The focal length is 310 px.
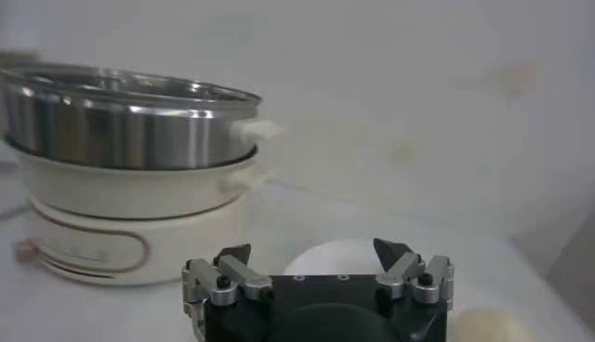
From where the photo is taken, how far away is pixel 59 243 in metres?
0.303

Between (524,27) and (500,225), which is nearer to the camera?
(524,27)

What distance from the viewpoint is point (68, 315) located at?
0.963 ft

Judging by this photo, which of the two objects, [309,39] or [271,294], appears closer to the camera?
[271,294]

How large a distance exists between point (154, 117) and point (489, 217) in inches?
25.49

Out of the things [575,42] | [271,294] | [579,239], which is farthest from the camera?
[579,239]

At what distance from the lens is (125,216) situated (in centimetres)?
29.3

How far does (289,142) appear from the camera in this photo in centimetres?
68.9

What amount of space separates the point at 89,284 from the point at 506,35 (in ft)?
2.438

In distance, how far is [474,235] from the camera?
0.647m

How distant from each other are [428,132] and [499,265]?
0.922ft

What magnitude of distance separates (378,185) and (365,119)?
14.5cm

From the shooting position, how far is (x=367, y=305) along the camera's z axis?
14.4 centimetres

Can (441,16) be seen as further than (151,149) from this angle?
Yes

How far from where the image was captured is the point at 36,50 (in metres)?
0.790

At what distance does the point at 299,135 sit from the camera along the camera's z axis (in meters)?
0.680

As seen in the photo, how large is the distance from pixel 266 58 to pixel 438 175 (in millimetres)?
446

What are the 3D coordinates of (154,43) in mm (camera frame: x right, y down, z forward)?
(-345, -317, 722)

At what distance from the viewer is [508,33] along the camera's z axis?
21.60 inches

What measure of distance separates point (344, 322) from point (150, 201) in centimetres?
23.8

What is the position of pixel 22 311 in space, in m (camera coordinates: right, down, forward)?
(-0.259, 0.126, 0.284)

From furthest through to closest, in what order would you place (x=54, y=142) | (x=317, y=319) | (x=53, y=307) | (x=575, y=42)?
(x=575, y=42)
(x=53, y=307)
(x=54, y=142)
(x=317, y=319)

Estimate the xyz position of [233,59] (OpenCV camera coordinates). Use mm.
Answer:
(-149, -266, 692)
